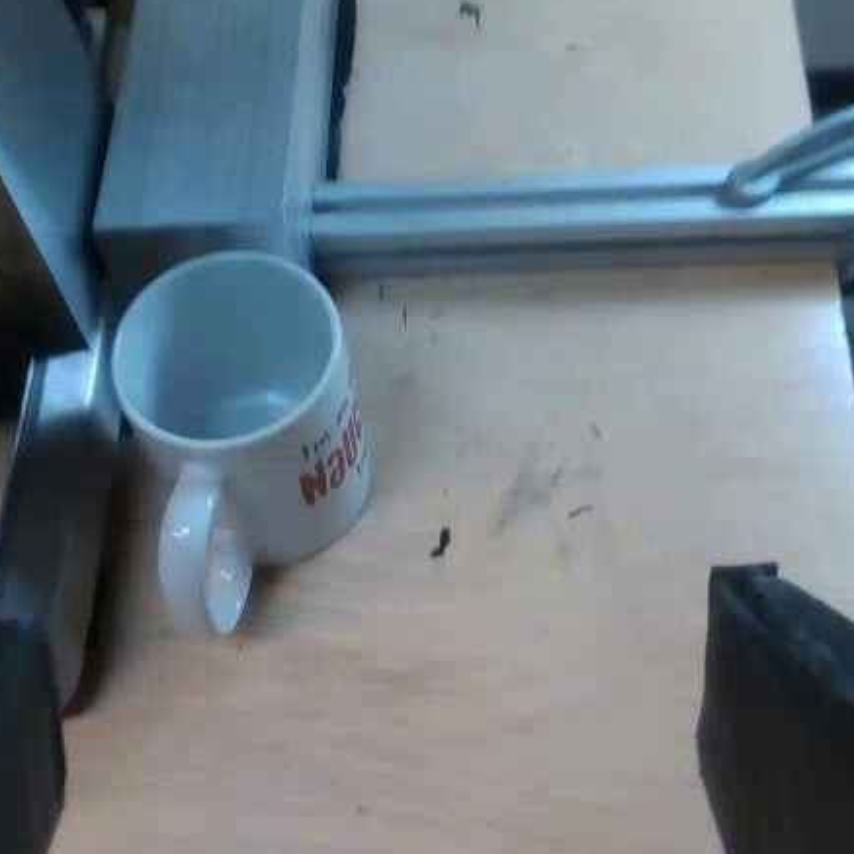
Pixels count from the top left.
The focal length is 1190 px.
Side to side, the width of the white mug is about 0.075 metres.
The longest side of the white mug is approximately 0.120 metres.
